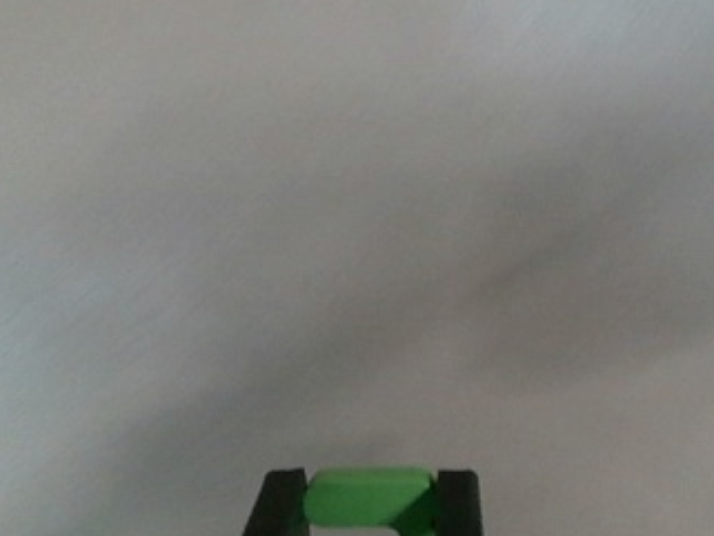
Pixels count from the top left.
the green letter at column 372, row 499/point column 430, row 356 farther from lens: Point column 430, row 356.
